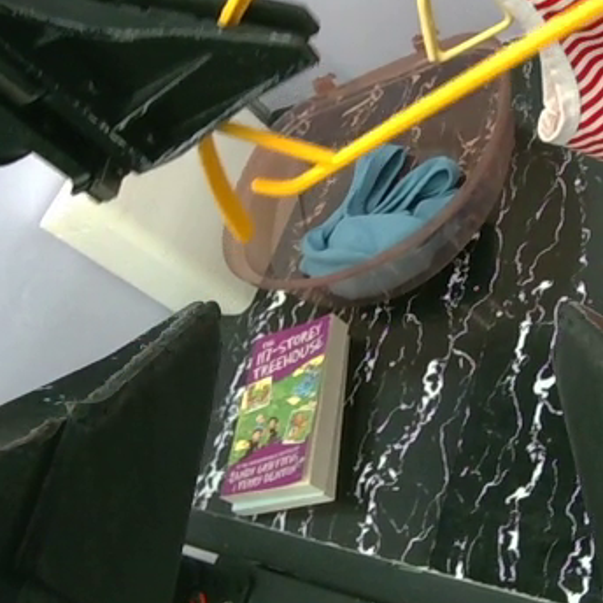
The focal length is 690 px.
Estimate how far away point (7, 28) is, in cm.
22.8
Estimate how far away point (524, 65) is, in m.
0.927
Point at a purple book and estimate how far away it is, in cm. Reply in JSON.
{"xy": [283, 460], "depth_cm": 71.9}
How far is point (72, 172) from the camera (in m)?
0.264
